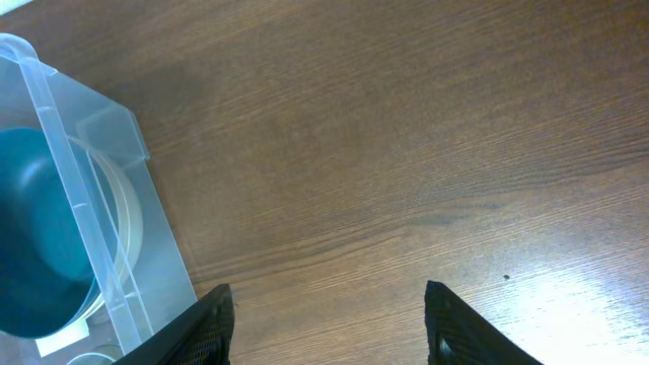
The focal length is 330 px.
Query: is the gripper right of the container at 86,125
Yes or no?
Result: yes
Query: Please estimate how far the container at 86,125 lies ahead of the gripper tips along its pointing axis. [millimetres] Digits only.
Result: 219
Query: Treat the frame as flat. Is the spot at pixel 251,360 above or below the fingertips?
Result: below
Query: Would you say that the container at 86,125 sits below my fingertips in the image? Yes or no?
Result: no
